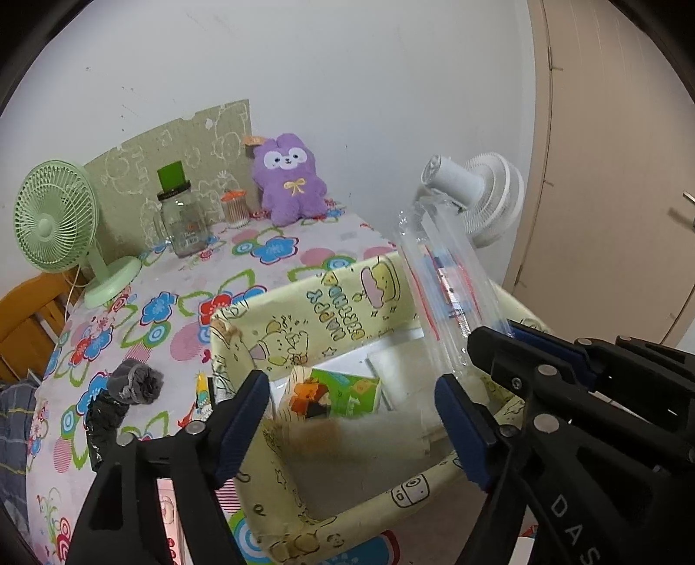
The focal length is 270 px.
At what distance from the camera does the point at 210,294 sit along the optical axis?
34.8cm

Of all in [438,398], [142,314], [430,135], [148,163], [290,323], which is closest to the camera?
[438,398]

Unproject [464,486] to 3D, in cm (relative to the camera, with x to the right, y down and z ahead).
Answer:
(8.4, 13.5, 15.1)

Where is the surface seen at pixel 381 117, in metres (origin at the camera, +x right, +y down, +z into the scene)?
(0.081, -0.485, 0.574)

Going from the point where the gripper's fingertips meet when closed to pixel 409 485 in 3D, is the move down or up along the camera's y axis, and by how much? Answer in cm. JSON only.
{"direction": "down", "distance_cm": 3.6}

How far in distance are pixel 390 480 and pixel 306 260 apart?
1.046 ft

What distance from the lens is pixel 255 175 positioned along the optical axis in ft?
1.589

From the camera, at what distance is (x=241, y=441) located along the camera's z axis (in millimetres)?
74

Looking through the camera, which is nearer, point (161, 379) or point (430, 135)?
point (161, 379)

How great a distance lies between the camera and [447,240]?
13.9 cm

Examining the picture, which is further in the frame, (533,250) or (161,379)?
(533,250)

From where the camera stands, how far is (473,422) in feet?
0.228

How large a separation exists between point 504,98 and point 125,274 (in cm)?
125.7

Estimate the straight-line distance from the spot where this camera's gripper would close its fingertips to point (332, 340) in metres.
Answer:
0.089

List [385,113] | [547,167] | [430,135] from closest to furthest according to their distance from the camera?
1. [385,113]
2. [430,135]
3. [547,167]

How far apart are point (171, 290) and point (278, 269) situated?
191 mm

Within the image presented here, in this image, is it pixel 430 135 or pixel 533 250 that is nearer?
pixel 430 135

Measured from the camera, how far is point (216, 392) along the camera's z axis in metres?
0.120

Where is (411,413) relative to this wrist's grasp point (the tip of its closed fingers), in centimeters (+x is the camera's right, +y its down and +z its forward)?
(4.3, 4.2, 4.1)

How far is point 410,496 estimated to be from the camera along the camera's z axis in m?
0.080

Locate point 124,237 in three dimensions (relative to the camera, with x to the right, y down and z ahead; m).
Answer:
(-0.552, -0.162, 0.464)

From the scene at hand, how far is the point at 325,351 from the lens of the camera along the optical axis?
0.222 metres

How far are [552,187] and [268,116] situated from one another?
3.350ft

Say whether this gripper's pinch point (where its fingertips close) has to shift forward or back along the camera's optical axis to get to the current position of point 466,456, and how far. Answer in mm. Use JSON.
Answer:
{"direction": "back", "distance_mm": 64}

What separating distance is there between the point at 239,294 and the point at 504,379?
1.101 ft

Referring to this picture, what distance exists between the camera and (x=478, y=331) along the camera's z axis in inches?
4.05

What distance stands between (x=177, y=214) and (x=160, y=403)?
0.343 m
